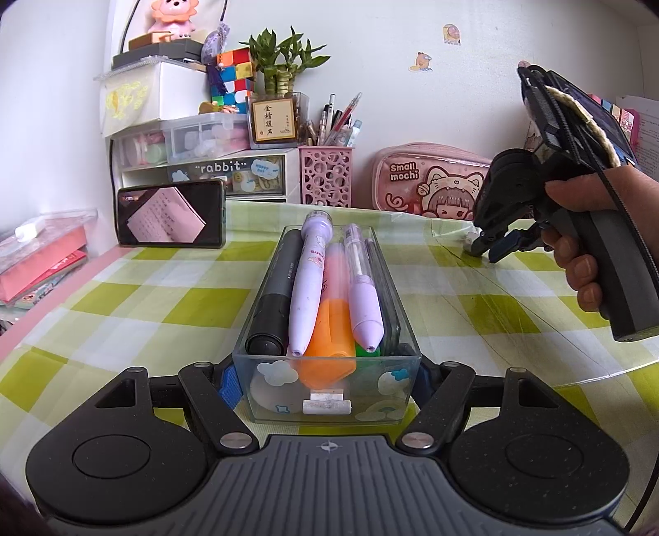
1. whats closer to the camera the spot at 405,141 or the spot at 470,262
the spot at 470,262
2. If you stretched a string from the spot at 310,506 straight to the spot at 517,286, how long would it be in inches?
10.6 inches
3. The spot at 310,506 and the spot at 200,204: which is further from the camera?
the spot at 200,204
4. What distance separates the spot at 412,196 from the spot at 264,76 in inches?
10.2 inches
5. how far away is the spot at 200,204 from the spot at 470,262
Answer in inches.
11.5 inches
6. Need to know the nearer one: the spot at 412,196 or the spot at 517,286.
the spot at 517,286
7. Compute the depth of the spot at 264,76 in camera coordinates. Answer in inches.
13.7 inches
